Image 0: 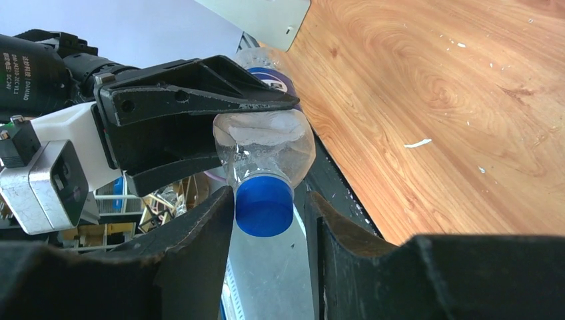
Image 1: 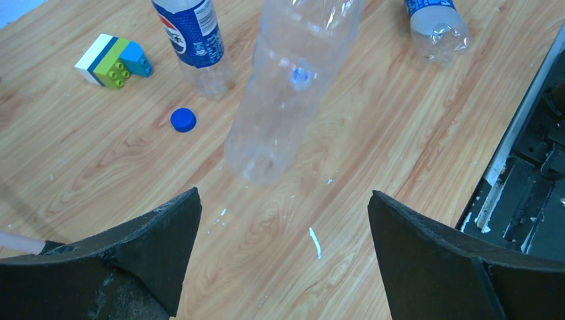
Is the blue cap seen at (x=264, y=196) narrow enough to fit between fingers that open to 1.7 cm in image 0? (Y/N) N
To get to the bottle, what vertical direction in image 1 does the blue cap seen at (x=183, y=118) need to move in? Up
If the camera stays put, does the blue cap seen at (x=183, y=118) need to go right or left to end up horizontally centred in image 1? Right
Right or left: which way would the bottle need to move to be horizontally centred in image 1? Right
